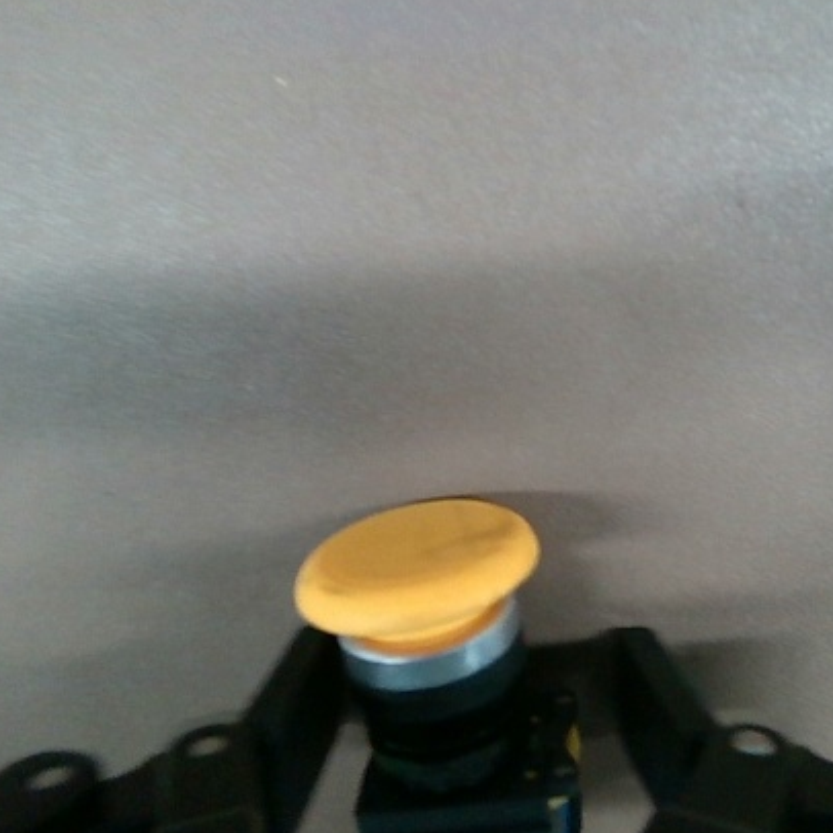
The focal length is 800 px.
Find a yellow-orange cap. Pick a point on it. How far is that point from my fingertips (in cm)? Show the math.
Where the fingertips would meet: pixel (481, 659), depth ≈ 16.4 cm
Yellow-orange cap: pixel (413, 577), depth ≈ 12.1 cm
Ahead = object depth - fingertip depth = 12.1 - 16.4 = -4.3 cm
Right of the fingertips ≈ -0.8 cm
Down from the fingertips ≈ -2.8 cm
Total distance = √(ahead² + right² + down²) = √((-4.3)² + (-0.8)² + (-2.8)²) = 5.2 cm
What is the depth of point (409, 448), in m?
0.145
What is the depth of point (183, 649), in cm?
15.5
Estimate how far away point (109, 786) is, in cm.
11.1
